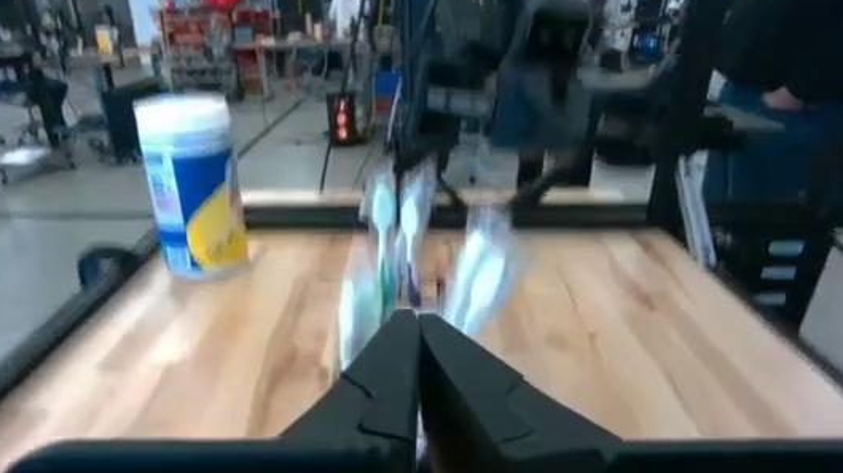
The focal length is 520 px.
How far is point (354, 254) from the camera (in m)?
0.723
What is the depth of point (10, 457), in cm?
42.2
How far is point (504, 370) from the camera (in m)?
0.078
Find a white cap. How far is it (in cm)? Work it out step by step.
Position in the image: (171, 113)
Endpoints: (136, 116), (227, 111)
Apparent size = sqrt((227 - 136)^2 + (116 - 111)^2) = 91 px
True size: about 10.3 cm
Depth = focal length * true size / apparent size = 520 * 10.3 / 91 = 58.9 cm
